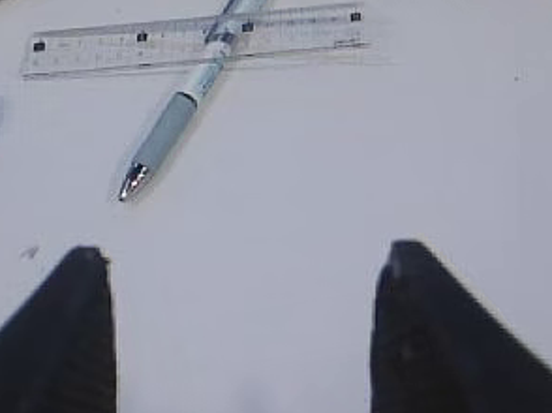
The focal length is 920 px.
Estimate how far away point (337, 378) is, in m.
0.33
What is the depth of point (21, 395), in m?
0.08
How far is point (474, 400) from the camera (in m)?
0.08
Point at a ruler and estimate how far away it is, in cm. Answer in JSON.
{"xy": [308, 29], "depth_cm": 43.1}
